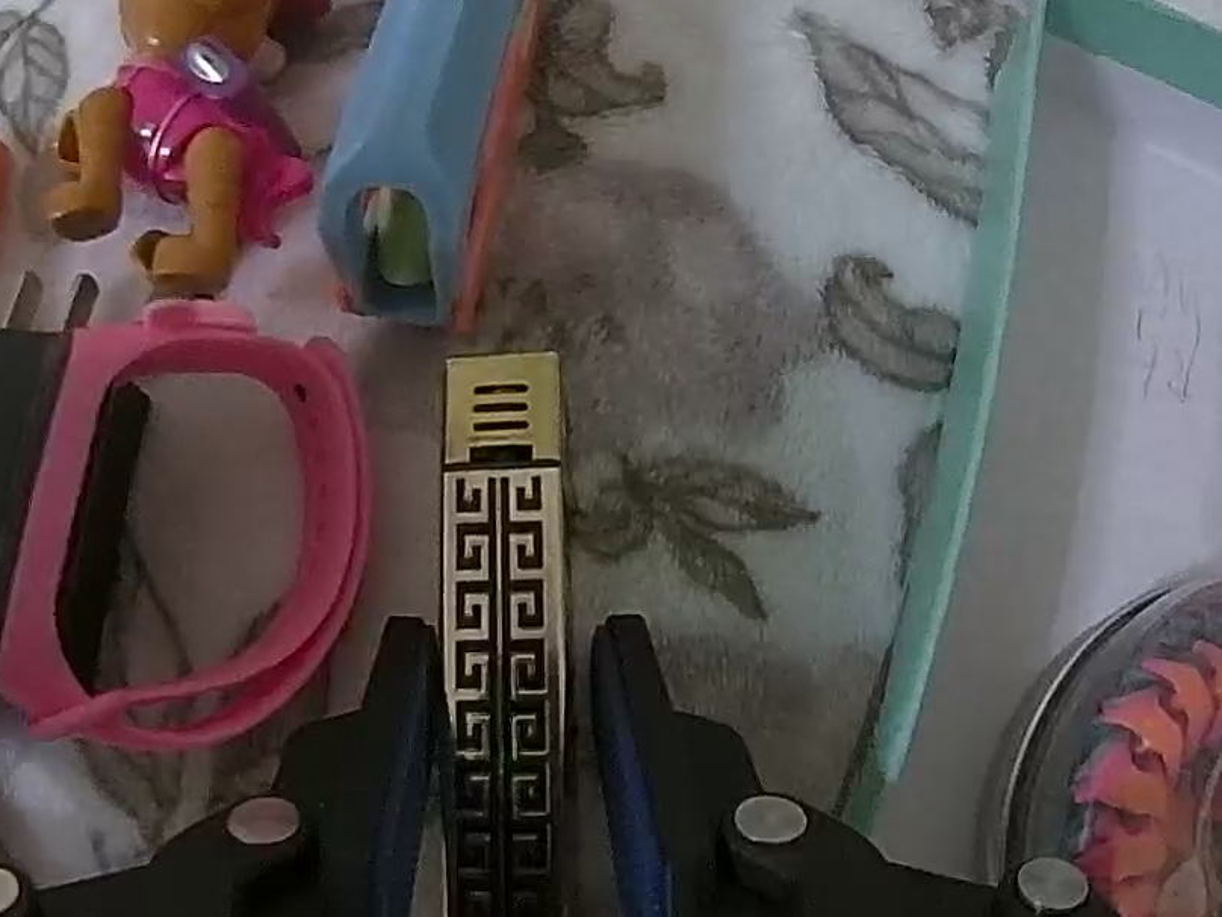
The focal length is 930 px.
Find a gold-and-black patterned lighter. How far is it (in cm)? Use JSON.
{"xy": [502, 669], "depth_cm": 10.8}
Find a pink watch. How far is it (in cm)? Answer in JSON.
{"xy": [201, 528], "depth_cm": 13.8}
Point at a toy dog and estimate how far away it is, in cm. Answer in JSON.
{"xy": [185, 90], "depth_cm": 13.9}
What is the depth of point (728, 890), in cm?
7.3
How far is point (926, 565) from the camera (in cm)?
11.1
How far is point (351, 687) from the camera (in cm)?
12.8
